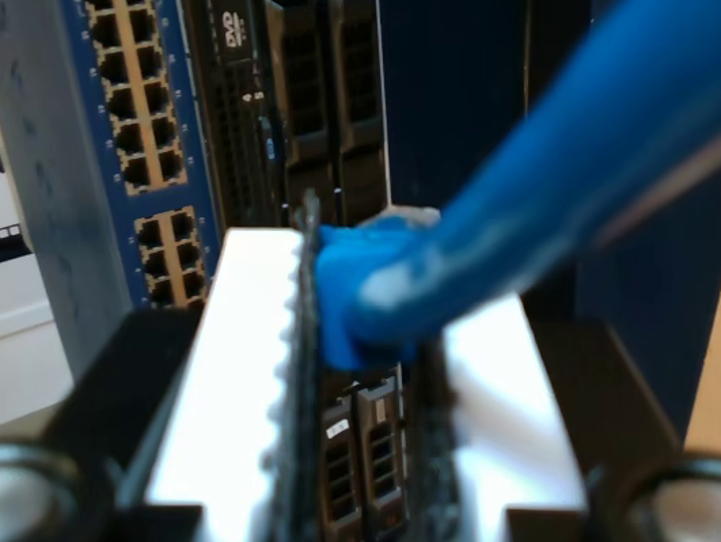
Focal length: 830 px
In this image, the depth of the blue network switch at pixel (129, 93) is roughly 30.6 cm.
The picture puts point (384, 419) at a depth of 34.4 cm.
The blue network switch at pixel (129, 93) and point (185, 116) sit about 2.1 cm from each other.
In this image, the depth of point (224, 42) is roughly 31.2 cm.
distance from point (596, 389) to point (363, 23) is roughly 27.9 cm
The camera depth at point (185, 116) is 31.6 cm.
